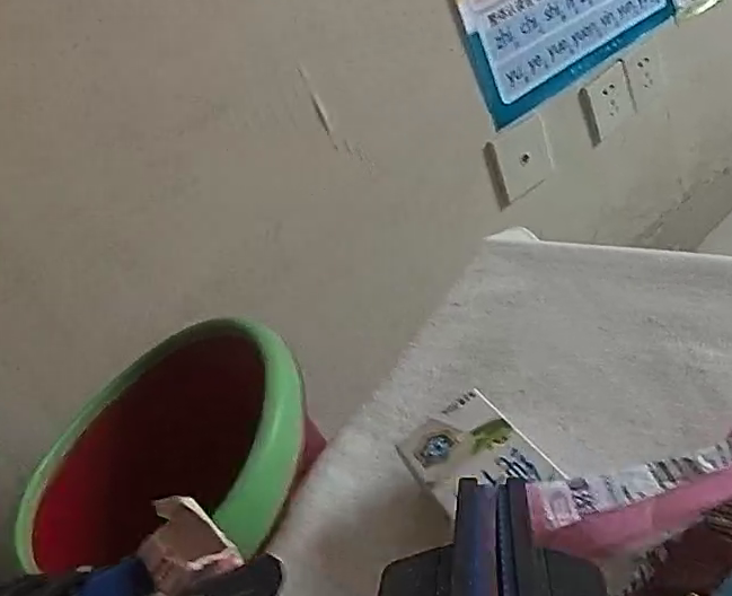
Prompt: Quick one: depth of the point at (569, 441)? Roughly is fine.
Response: 35 cm.

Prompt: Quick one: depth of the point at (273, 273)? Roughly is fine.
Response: 70 cm.

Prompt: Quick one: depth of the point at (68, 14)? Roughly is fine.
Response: 51 cm.

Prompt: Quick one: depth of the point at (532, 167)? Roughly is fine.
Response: 85 cm.

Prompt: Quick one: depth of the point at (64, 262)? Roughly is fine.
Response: 58 cm.

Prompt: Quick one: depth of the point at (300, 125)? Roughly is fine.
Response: 67 cm.

